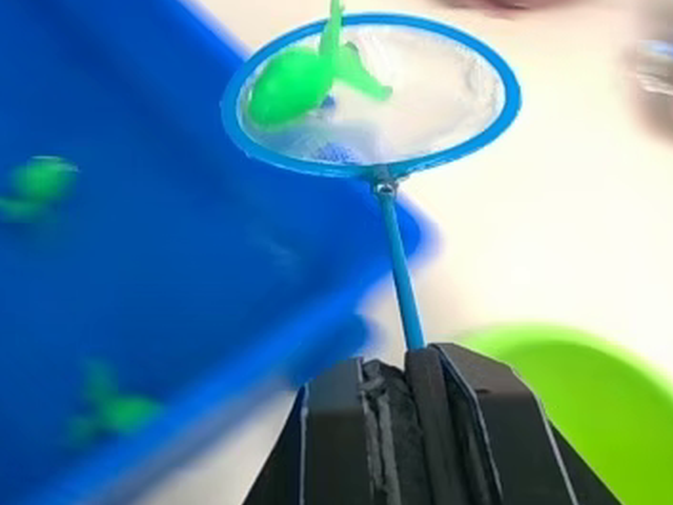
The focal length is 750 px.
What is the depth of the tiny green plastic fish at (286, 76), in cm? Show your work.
Real size ≈ 3.1 cm
Endpoints: (250, 94), (351, 45)
Size in pixels = sqrt((351 - 250)^2 + (94 - 45)^2) = 112 px
Distance from the camera = focal length * real size / size in pixels = 750 * 3.1 / 112 = 20.8 cm
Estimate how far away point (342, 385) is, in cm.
7.9
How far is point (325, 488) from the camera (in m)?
0.06
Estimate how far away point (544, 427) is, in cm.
7.0
